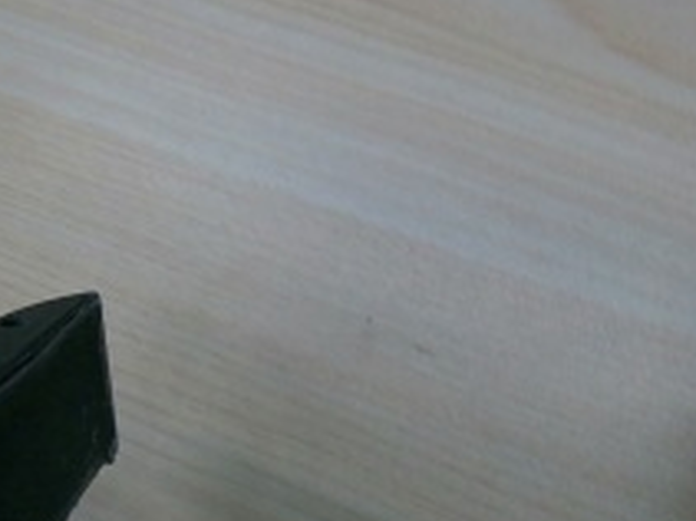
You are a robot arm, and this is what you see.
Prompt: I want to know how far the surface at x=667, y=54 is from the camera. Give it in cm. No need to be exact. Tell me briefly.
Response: Around 13 cm.

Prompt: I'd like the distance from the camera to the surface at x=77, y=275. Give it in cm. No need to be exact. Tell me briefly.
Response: Around 13 cm.

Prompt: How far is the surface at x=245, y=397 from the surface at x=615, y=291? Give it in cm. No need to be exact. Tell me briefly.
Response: About 6 cm, straight-line.

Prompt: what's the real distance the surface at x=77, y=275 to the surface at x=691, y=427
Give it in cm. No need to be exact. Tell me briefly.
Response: It's about 10 cm.

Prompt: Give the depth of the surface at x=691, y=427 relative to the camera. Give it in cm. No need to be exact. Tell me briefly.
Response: It's about 10 cm away.

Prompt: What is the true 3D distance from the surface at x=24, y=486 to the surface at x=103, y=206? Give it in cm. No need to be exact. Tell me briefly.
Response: roughly 7 cm

